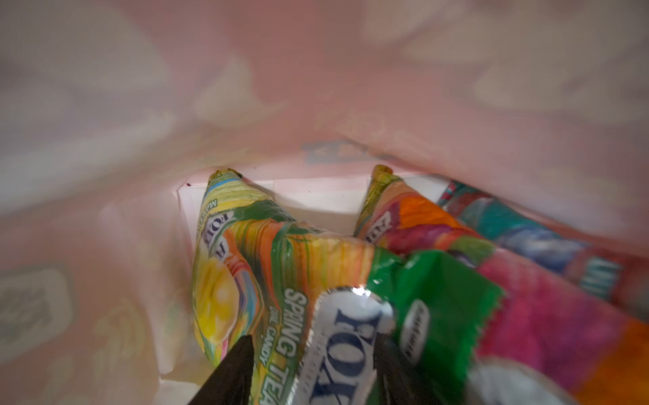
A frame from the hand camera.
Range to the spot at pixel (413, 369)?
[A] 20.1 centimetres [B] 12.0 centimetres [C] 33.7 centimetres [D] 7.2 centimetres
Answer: D
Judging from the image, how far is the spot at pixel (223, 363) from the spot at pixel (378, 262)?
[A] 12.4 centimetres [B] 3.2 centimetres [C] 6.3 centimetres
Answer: C
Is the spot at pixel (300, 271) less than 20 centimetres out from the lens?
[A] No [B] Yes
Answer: B
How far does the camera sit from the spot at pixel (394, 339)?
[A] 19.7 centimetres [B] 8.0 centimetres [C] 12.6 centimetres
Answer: B
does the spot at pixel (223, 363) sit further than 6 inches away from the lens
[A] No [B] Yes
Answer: A
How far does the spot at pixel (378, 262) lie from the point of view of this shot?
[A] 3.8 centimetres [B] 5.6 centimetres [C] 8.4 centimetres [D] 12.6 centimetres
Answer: C
